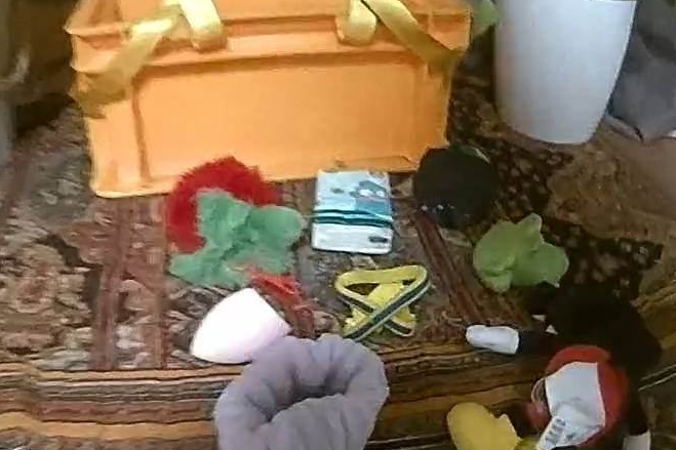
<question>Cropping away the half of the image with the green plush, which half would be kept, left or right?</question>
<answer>left</answer>
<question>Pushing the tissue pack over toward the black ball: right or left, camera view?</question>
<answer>right</answer>
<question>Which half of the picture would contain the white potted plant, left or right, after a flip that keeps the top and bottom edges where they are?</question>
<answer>left</answer>
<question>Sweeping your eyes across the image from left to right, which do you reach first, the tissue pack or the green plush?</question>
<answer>the tissue pack</answer>
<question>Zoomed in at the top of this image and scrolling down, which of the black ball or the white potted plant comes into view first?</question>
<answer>the white potted plant</answer>
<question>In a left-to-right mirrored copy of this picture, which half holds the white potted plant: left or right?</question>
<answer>left</answer>
